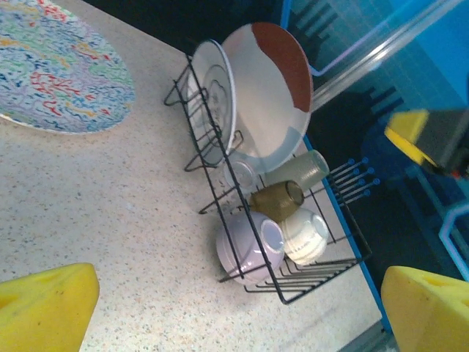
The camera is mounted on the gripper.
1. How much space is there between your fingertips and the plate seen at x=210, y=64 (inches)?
17.2 in.
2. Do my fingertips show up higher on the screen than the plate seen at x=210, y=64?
No.
